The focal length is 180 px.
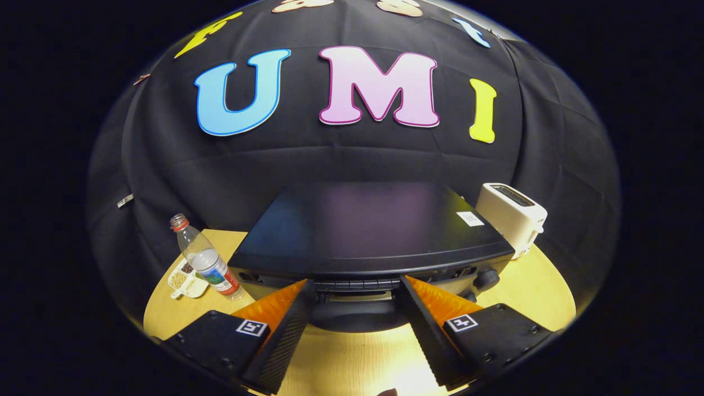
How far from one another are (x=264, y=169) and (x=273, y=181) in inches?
1.93

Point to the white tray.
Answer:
(185,283)

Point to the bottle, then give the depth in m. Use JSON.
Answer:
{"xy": [207, 258], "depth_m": 0.211}

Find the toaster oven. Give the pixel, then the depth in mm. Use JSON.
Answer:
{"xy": [365, 233], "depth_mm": 196}

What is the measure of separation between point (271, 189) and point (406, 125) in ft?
1.498

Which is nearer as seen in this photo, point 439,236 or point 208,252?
point 439,236

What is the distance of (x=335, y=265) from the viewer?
15.4 centimetres

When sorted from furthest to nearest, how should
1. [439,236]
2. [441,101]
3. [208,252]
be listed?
1. [441,101]
2. [208,252]
3. [439,236]

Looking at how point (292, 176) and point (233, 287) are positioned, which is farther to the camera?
point (292, 176)

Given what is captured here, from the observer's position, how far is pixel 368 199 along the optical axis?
0.275m

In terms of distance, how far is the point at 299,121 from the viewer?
44.9cm

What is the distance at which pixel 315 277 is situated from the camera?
0.145 metres

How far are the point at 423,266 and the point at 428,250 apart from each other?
0.026 metres

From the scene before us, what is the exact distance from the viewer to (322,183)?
1.098 ft

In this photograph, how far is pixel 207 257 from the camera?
211 millimetres

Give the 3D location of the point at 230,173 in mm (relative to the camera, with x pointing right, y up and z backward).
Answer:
(-378, 94, -484)

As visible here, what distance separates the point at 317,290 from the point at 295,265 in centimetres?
3.3

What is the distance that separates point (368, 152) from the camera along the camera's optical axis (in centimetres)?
50.9

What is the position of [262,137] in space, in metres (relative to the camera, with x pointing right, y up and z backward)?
(-0.251, 0.198, -0.454)

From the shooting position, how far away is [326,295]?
0.476 ft
